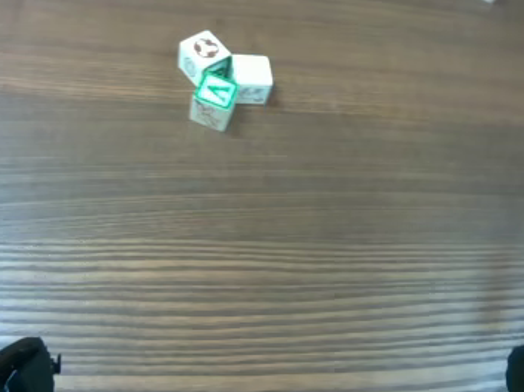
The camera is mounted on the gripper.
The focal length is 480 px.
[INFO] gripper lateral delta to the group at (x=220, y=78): Left: 5.3 centimeters.
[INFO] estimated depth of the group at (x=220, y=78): 37.8 centimeters.
